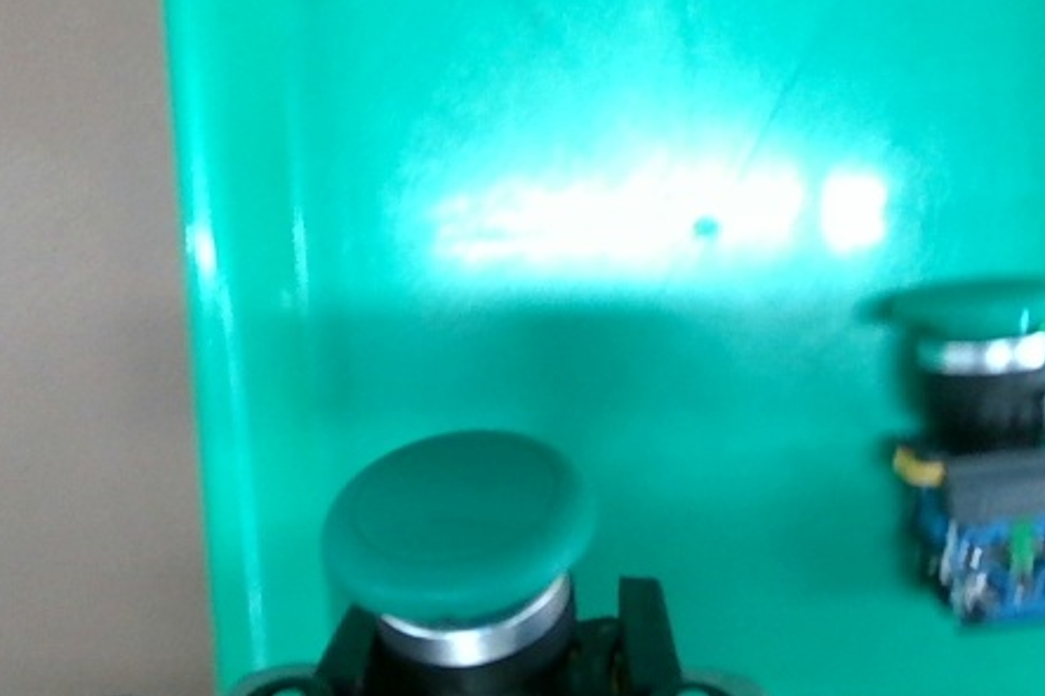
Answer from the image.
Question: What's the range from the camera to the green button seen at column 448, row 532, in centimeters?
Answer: Approx. 12.8 cm

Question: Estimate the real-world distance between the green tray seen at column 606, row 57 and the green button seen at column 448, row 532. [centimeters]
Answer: Approx. 14.6 cm

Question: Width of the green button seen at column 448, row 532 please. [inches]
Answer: Approx. 1.5 in

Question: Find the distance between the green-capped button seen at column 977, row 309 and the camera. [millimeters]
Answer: Approx. 212 mm

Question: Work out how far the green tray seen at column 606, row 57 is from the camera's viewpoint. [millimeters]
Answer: Approx. 236 mm

